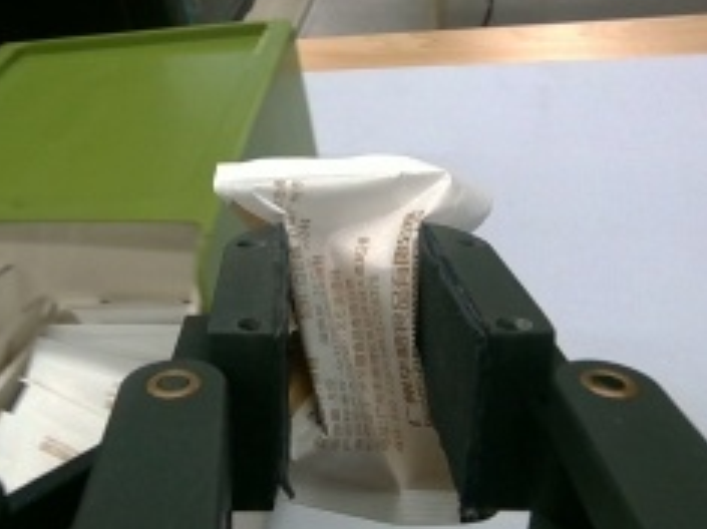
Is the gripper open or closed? Closed on a packet
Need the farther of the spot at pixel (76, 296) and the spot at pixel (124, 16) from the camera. The spot at pixel (124, 16) is more distant.
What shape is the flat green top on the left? It looks roughly rectangular.
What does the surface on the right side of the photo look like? It is a plain, pale surface with a light wooden edge along the back.
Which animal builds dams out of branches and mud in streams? Beavers build dams out of branches and mud.
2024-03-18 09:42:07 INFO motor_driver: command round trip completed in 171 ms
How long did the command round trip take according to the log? The command round trip took 171 ms.
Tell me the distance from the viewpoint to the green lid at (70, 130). Its depth is about 0.220 m.
